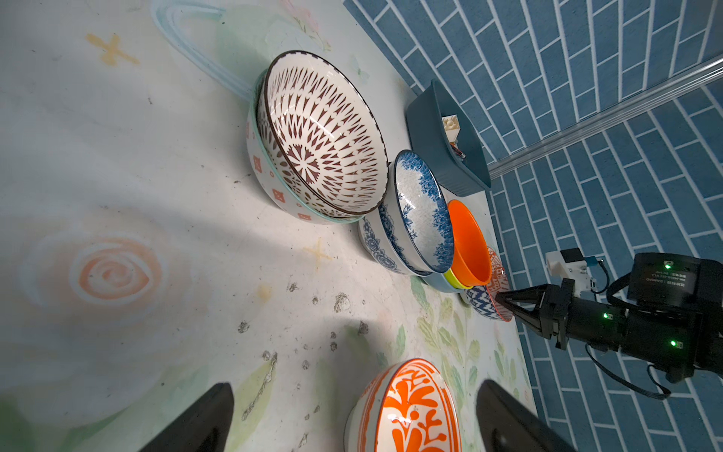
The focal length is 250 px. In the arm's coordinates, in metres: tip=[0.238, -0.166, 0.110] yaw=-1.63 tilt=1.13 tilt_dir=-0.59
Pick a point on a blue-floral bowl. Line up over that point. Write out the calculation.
Blue-floral bowl: pixel (412, 209)
Where the gripper would land: (235, 377)
Error right in the image ≈ 0.168 m
Error up in the image ≈ 0.167 m
Image right, in the arm's axes = (cos(yaw), sin(yaw)) = (cos(-1.63), sin(-1.63)) = (-0.059, -0.998)
Image up, in the arm's axes = (-sin(yaw), cos(yaw)) = (0.998, -0.059)
Move = error right · image right + error up · image up = 0.168 · (-0.059, -0.998) + 0.167 · (0.998, -0.059) = (0.157, -0.178) m
New position = tip + move = (0.238, -0.166) + (0.157, -0.178) = (0.395, -0.344) m
Length of the move = √(0.157² + (-0.178)²) = 0.237 m
Lined up before the move (within 0.02 m)? 0.237 ≥ 0.02, so no
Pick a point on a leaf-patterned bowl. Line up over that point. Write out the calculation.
Leaf-patterned bowl: pixel (403, 416)
Where the gripper would land: (235, 377)
Error right in the image ≈ 0.154 m
Error up in the image ≈ -0.035 m
Image right, in the arm's axes = (cos(yaw), sin(yaw)) = (cos(-1.63), sin(-1.63)) = (-0.059, -0.998)
Image up, in the arm's axes = (-sin(yaw), cos(yaw)) = (0.998, -0.059)
Move = error right · image right + error up · image up = 0.154 · (-0.059, -0.998) + (-0.035) · (0.998, -0.059) = (-0.044, -0.152) m
New position = tip + move = (0.238, -0.166) + (-0.044, -0.152) = (0.194, -0.318) m
Length of the move = √((-0.044)² + (-0.152)²) = 0.158 m
Lined up before the move (within 0.02 m)? 0.158 ≥ 0.02, so no
